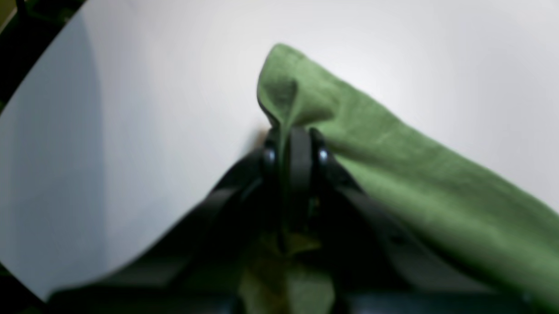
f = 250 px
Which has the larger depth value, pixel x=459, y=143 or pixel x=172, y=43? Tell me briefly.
Pixel x=172, y=43, it's more distant.
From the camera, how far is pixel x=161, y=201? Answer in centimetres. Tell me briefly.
About 18.4 cm from the camera.
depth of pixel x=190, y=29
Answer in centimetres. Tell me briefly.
Maybe 23.3 cm.
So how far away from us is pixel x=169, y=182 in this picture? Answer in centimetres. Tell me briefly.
It's roughly 18.8 cm from the lens.
